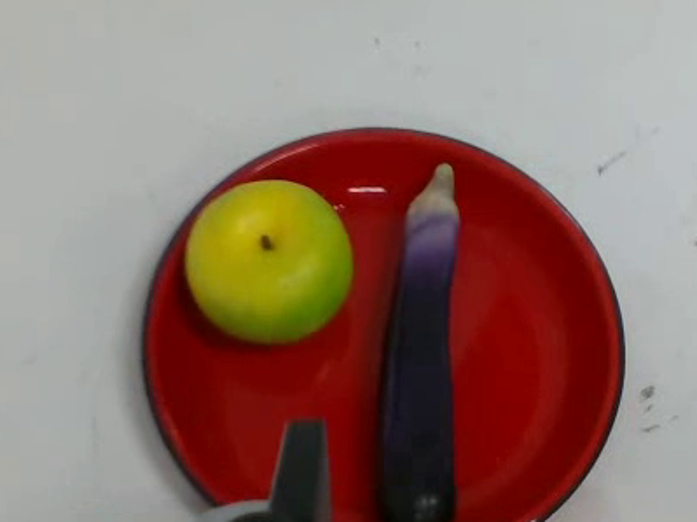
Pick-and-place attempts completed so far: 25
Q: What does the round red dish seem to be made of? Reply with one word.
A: Metal
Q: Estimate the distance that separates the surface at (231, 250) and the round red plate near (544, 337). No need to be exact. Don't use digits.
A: seventeen centimetres
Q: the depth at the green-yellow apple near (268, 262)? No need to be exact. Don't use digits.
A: fifty-one centimetres
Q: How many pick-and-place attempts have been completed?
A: 25 attempts
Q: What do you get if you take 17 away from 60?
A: 43
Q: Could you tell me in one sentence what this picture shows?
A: A yellow-green apple and a long purple eggplant sit in a round red dish, with part of a gripper at the bottom edge.
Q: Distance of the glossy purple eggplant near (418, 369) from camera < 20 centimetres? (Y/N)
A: N
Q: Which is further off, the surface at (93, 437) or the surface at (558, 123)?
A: the surface at (558, 123)
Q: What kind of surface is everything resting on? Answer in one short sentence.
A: It's a white surface with a few dark scuffs and marks.
